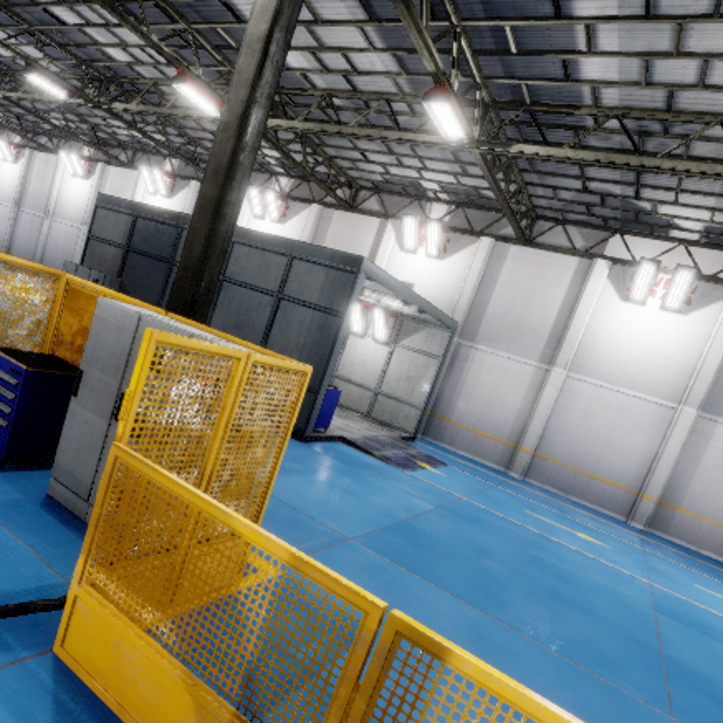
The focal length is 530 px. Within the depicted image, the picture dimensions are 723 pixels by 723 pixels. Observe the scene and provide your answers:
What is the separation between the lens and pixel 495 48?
1189 cm

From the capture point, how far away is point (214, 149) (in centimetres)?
699

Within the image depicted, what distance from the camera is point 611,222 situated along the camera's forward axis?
19.2 m

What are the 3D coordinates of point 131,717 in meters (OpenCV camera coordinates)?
(-1.37, 2.12, 2.83)

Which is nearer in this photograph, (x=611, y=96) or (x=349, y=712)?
(x=349, y=712)

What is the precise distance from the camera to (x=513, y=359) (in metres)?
20.2

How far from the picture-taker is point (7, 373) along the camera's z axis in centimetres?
551

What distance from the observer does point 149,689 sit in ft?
9.24

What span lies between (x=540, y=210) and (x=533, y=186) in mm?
2372

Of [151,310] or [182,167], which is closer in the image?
[151,310]

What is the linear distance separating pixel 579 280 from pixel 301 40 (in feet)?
39.1

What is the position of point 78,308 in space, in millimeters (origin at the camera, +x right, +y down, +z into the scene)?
(-3630, -658, 6546)

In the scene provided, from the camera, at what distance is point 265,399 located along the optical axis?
15.4ft

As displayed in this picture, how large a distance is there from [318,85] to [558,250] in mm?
10031

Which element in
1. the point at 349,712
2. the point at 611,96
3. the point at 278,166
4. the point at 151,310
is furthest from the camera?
the point at 278,166

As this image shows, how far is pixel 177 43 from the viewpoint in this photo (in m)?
16.1

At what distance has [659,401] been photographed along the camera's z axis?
18.1 meters

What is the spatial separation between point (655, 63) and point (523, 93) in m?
2.91

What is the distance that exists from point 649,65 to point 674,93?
1.00 m

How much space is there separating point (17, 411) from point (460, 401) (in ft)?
56.3

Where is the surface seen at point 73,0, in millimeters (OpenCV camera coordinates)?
(-8246, -10145, 15443)

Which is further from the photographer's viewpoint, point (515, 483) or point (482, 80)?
point (515, 483)

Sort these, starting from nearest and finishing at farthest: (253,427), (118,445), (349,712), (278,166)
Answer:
(349,712)
(118,445)
(253,427)
(278,166)
